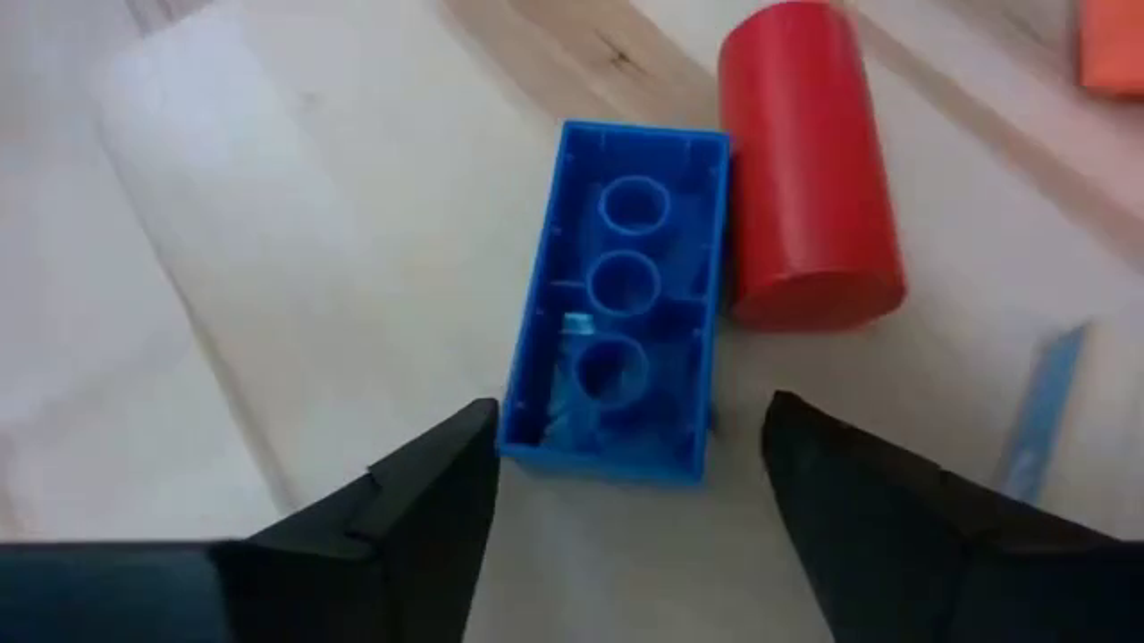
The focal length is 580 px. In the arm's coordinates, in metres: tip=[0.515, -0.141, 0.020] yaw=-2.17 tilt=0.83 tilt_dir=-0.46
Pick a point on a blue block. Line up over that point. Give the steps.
Blue block: pixel (622, 306)
Going straight down, the gripper lands at: (630, 428)
Offset right in the picture ≈ 0.000 m
Offset up in the picture ≈ 0.016 m
Picture right, in the arm's axes = (cos(yaw), sin(yaw)) = (cos(-2.17), sin(-2.17)) = (-0.564, -0.826)
Picture up, in the arm's axes = (-sin(yaw), cos(yaw)) = (0.826, -0.564)
Move = offset right * picture right + offset up * picture up = 0.000 * (-0.564, -0.826) + 0.016 * (0.826, -0.564) = (0.013, -0.009) m
New position = tip + move = (0.515, -0.141) + (0.013, -0.009) = (0.528, -0.150) m
Length of the move = sqrt(0.013^2 + (-0.009)^2) = 0.016 m
Lined up to begin with (within 0.02 m)? 0.016 < 0.02, so yes
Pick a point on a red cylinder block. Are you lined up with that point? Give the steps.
Red cylinder block: pixel (808, 165)
Going straight down, the gripper lands at: (630, 428)
Offset right in the picture ≈ 0.034 m
Offset up in the picture ≈ 0.038 m
Picture right, in the arm's axes = (cos(yaw), sin(yaw)) = (cos(-2.17), sin(-2.17)) = (-0.564, -0.826)
Picture up, in the arm's axes = (-sin(yaw), cos(yaw)) = (0.826, -0.564)
Move = offset right * picture right + offset up * picture up = 0.034 * (-0.564, -0.826) + 0.038 * (0.826, -0.564) = (0.012, -0.050) m
New position = tip + move = (0.515, -0.141) + (0.012, -0.050) = (0.527, -0.191) m
Length of the move = sqrt(0.012^2 + (-0.050)^2) = 0.051 m
Lined up (within 0.02 m)? 0.051 >= 0.02, so no
